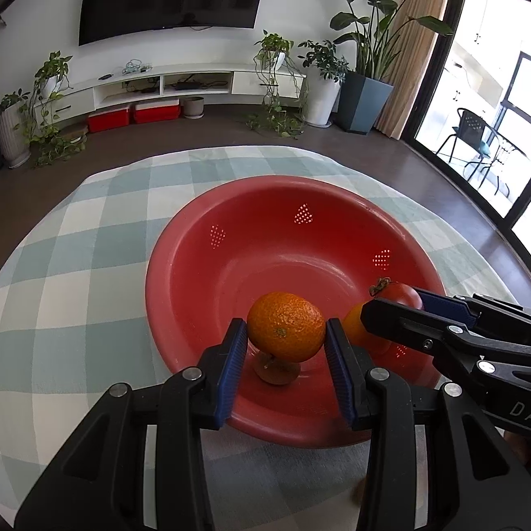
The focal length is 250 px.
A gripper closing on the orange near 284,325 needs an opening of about 1.4 in.
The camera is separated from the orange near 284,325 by 4.2 in.
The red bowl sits 8.2 in from the camera.
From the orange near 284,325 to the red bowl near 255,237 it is 4.6 in.
